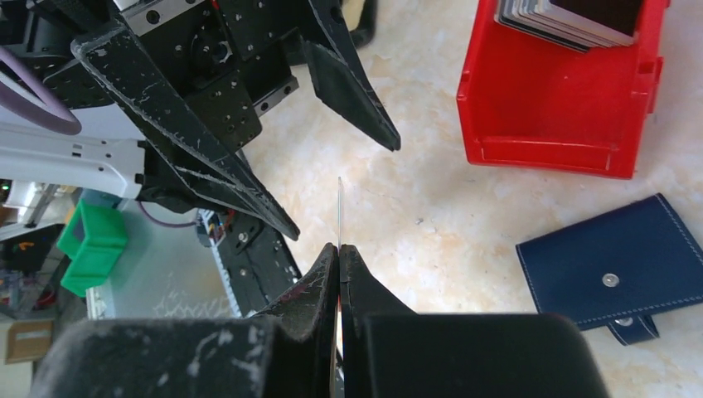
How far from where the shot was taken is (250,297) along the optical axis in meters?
0.495

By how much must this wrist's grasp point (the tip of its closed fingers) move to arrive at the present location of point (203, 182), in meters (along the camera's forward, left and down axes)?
(0.064, 0.084, -0.031)

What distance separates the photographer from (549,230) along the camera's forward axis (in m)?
0.297

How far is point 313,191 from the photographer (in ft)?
1.539

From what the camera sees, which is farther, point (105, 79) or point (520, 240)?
point (520, 240)

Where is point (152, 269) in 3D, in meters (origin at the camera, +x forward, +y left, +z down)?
(0.679, 0.379, 0.131)

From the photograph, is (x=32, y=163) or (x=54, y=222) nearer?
(x=32, y=163)

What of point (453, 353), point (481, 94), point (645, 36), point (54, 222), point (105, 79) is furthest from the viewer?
point (54, 222)

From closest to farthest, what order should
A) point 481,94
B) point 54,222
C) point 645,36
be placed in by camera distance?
point 645,36 < point 481,94 < point 54,222

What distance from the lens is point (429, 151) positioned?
378 mm

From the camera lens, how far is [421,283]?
35.7 cm

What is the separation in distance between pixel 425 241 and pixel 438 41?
0.724ft

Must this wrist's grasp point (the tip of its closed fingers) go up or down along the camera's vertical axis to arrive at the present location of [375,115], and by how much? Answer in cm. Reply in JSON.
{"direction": "up", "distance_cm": 6.9}

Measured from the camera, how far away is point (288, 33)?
0.209 metres

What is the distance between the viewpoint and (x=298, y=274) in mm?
459

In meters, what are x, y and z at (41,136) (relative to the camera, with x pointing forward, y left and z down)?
(0.376, 0.330, -0.069)

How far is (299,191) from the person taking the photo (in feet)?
1.591

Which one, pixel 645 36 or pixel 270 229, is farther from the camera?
pixel 270 229

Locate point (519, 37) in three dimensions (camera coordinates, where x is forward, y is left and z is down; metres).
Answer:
(0.310, -0.146, -0.143)

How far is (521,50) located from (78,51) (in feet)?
1.063

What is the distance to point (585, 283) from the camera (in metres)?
0.251

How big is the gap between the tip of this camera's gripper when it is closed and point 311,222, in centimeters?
31.7

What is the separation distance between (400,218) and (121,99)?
0.284 m

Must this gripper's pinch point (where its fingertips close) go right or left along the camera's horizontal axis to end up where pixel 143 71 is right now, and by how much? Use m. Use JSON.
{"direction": "left", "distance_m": 0.085}

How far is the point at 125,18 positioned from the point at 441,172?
0.288m

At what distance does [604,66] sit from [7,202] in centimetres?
160.4

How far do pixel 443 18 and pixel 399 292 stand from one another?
30.2 cm
